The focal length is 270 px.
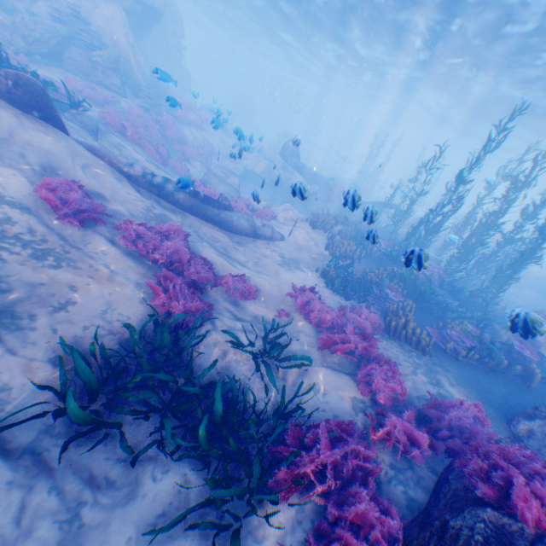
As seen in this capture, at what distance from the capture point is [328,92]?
56.5m

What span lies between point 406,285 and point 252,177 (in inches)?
726

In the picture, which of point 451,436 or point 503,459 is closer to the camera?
point 503,459

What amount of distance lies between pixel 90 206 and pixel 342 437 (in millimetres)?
7614

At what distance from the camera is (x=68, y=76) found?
15633mm

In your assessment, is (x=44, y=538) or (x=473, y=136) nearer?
(x=44, y=538)

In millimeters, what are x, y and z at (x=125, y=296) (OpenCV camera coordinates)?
(-3262, 520, 6051)

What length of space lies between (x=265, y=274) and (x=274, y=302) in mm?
1612

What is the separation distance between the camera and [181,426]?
14.7 ft

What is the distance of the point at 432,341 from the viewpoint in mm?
9195

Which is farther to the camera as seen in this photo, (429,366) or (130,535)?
(429,366)

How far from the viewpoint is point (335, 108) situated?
249 ft

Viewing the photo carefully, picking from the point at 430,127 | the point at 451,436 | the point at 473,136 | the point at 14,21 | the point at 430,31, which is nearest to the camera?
the point at 451,436

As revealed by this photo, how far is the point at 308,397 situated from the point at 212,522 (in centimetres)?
277

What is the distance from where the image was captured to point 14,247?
534cm

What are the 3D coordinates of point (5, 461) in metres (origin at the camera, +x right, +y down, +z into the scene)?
(-3.25, 2.29, 3.32)

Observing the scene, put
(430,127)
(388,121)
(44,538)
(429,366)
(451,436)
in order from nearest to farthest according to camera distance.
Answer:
1. (44,538)
2. (451,436)
3. (429,366)
4. (430,127)
5. (388,121)

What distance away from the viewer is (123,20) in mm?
18484

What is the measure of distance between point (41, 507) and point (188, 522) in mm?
1737

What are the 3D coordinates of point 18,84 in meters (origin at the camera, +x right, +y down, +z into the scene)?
(-6.99, -5.19, 7.49)

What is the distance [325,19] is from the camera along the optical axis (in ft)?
75.3

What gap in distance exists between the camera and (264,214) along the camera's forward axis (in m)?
14.1

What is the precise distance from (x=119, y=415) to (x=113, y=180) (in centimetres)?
734
